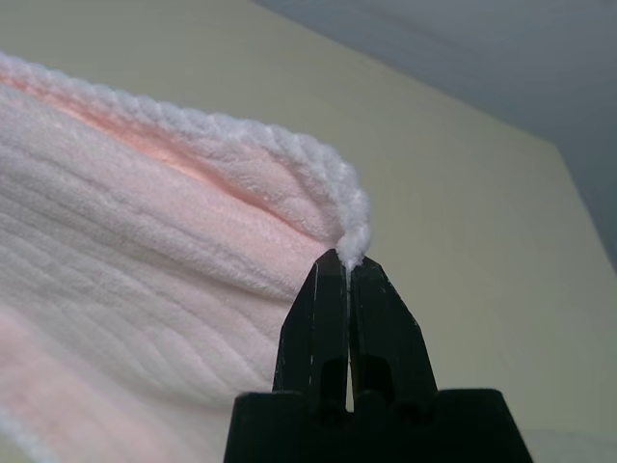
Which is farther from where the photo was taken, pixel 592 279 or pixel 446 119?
pixel 446 119

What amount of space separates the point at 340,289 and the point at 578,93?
4.412 ft

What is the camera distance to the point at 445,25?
43.35 inches

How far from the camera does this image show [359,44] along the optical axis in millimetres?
1178

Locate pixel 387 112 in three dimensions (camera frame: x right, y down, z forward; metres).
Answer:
(0.149, -0.219, 0.710)

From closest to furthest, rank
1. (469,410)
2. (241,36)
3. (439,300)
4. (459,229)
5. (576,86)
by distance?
1. (469,410)
2. (439,300)
3. (459,229)
4. (241,36)
5. (576,86)

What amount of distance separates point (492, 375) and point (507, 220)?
0.984ft

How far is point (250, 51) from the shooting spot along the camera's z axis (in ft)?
2.302

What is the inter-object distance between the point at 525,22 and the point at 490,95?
20.5 cm

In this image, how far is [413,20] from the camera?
1.118 meters

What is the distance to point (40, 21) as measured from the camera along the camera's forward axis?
0.512m

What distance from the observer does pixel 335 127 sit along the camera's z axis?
58.5cm

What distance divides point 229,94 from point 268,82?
0.103 metres

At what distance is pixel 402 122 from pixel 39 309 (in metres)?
0.640

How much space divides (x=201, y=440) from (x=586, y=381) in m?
0.367

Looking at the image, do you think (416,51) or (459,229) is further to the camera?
(416,51)

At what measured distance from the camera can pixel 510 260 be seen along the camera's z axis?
47.6 centimetres

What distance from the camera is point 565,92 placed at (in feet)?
3.660

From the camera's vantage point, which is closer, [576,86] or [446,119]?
[446,119]

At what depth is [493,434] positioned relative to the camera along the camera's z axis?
60 millimetres

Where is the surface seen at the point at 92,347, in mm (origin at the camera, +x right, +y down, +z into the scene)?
(-108, 59, 190)

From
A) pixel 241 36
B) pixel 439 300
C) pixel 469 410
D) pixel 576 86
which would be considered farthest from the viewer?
pixel 576 86

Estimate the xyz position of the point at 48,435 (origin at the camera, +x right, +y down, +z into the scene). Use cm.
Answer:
(-12.3, 9.7, 17.8)
